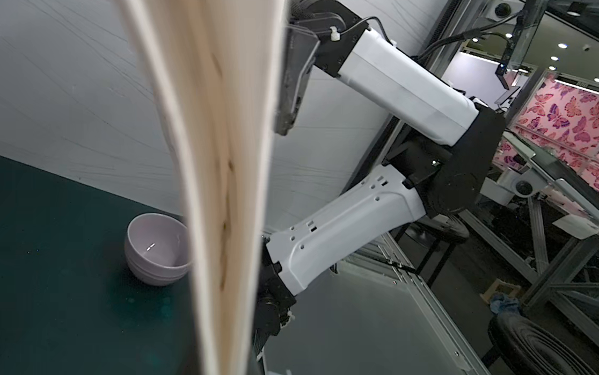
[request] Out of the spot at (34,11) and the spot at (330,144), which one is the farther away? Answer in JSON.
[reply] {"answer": "spot at (330,144)"}
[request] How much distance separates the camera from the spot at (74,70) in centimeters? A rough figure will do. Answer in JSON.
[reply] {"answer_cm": 58}
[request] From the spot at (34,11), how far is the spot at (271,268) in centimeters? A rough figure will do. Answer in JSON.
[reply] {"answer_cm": 57}
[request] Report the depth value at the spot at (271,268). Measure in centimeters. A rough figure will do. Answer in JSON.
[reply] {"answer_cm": 49}
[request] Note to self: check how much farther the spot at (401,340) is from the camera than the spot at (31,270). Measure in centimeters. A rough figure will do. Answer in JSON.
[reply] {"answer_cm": 35}
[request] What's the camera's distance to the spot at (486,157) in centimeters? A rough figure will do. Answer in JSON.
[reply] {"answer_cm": 49}
